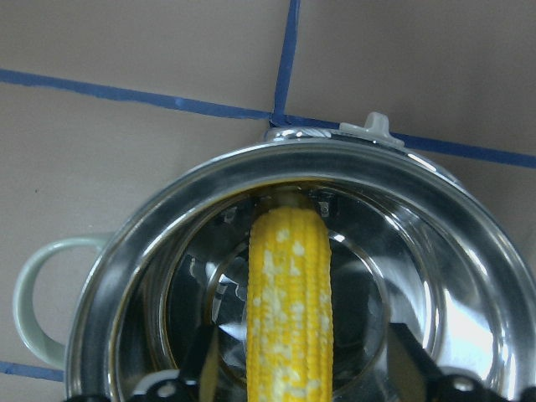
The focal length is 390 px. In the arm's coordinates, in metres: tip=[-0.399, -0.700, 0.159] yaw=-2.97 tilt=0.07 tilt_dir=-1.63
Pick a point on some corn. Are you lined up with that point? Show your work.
Corn: at (289, 358)
Where the gripper would land: (291, 301)
Gap right in the image ≈ -0.002 m
Gap up in the image ≈ -0.032 m
Image right, in the arm's axes = (cos(yaw), sin(yaw)) = (cos(-2.97), sin(-2.97)) = (-0.985, -0.171)
Image up, in the arm's axes = (-sin(yaw), cos(yaw)) = (0.171, -0.985)
Move = gap right · image right + gap up · image up = -0.002 · (-0.985, -0.171) + (-0.032) · (0.171, -0.985) = (-0.004, 0.032) m
New position = tip + move = (-0.399, -0.700) + (-0.004, 0.032) = (-0.403, -0.668) m
Distance to move = √((-0.004)² + 0.032²) = 0.032 m
Lined up (within 0.02 m)? 0.032 ≥ 0.02, so no
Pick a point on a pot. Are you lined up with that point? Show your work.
Pot: at (423, 260)
Where the gripper would land: (291, 301)
Gap right in the image ≈ 0.086 m
Gap up in the image ≈ 0.015 m
Image right, in the arm's axes = (cos(yaw), sin(yaw)) = (cos(-2.97), sin(-2.97)) = (-0.985, -0.171)
Image up, in the arm's axes = (-sin(yaw), cos(yaw)) = (0.171, -0.985)
Move = gap right · image right + gap up · image up = 0.086 · (-0.985, -0.171) + 0.015 · (0.171, -0.985) = (-0.082, -0.029) m
New position = tip + move = (-0.399, -0.700) + (-0.082, -0.029) = (-0.481, -0.729) m
Distance to move = √((-0.082)² + (-0.029)²) = 0.087 m
Lined up (within 0.02 m)? 0.087 ≥ 0.02, so no
